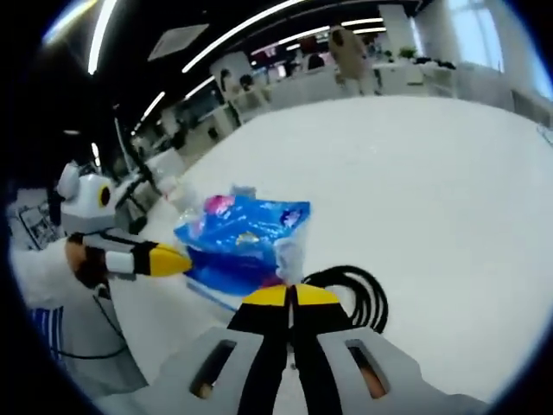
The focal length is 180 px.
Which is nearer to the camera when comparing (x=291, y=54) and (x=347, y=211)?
(x=347, y=211)

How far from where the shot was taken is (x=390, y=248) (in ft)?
0.663

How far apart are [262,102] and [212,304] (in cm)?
258.7

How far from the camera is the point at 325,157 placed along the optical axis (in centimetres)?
41.3

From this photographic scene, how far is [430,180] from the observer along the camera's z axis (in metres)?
0.249

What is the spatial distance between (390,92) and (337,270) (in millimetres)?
3037

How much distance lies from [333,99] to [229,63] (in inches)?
168.82

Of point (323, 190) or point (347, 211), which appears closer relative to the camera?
point (347, 211)

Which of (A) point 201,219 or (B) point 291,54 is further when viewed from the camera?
(B) point 291,54

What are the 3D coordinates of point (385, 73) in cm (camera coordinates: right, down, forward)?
(148.8, -193.6, 194.1)

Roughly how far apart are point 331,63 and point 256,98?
1.506 meters

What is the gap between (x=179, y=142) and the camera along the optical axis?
428.5 centimetres

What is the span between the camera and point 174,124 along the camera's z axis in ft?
13.201

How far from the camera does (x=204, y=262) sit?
15.8cm

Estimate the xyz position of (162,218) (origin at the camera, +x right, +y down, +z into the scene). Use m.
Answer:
(-0.403, 0.054, 0.496)

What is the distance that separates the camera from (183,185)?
1.293 ft

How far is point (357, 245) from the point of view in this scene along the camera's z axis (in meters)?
0.225

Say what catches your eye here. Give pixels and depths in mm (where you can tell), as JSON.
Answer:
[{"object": "pack", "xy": [238, 242], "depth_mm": 144}, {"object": "coiled black cable", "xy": [354, 298]}]
